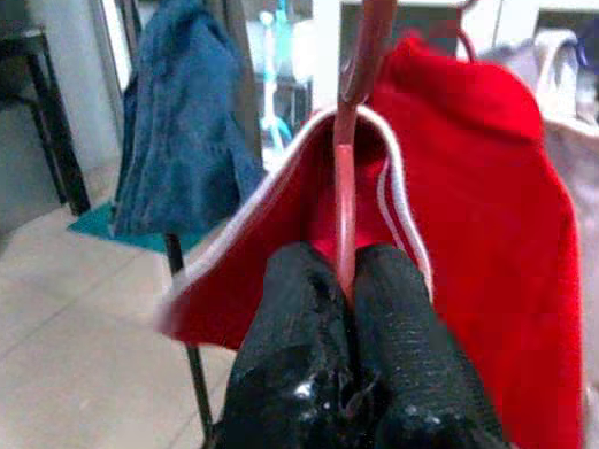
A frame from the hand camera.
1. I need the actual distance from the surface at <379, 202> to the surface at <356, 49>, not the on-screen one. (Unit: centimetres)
4.7 centimetres
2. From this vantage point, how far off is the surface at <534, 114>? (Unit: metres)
0.356 metres
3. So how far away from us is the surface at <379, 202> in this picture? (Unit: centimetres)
11.6 centimetres
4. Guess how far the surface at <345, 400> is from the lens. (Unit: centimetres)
6.1 centimetres
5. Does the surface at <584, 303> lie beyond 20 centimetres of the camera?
Yes
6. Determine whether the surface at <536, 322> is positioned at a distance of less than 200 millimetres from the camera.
No
